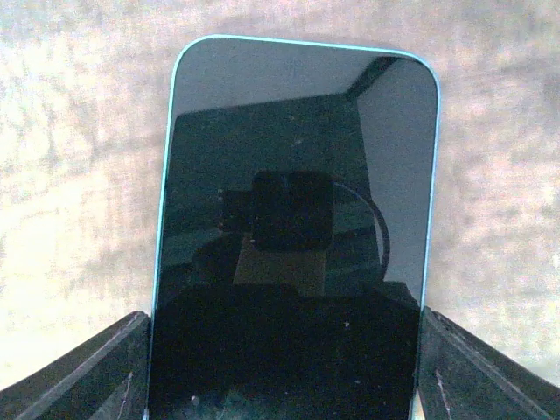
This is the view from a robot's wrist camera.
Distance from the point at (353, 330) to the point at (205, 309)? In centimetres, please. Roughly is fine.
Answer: 4 centimeters.
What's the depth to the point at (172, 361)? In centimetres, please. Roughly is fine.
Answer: 9 centimeters.
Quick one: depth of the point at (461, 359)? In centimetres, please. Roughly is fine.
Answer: 7 centimeters.
